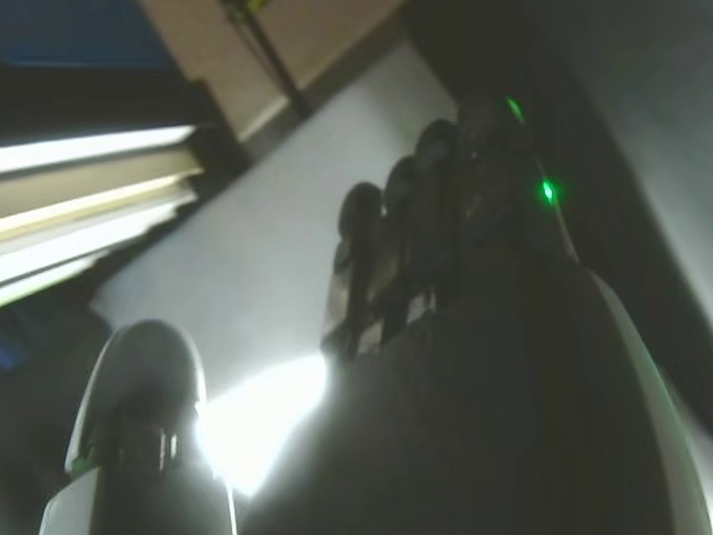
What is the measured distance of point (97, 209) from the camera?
28.7 centimetres

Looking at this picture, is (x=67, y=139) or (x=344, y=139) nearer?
(x=67, y=139)

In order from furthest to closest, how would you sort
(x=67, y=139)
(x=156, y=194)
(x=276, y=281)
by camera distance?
(x=276, y=281) → (x=156, y=194) → (x=67, y=139)

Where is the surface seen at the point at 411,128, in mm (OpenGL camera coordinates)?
(52, 130, -421)

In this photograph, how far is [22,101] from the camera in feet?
0.714

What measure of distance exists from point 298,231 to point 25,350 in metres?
0.422

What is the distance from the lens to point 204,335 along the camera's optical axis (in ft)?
1.748

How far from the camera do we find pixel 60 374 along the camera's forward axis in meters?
0.624

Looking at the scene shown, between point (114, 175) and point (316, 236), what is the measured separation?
19.5 cm

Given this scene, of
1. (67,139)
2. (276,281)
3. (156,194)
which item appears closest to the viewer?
(67,139)

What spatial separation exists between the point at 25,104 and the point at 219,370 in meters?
0.383

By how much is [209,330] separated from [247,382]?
0.076 meters

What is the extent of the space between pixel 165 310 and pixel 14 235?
1.014 feet

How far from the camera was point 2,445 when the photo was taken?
24.63 inches

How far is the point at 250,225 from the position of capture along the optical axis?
0.463m

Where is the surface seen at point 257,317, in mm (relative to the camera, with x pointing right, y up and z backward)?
(-109, -55, -497)

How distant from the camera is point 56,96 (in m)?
0.233

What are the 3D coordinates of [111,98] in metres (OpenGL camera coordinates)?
(-0.140, 0.096, -0.260)

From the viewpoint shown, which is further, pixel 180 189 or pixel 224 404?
pixel 224 404

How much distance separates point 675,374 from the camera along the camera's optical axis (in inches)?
20.21

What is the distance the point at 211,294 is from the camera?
0.509 metres

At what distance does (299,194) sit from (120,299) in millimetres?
291

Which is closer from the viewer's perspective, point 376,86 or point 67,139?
point 67,139
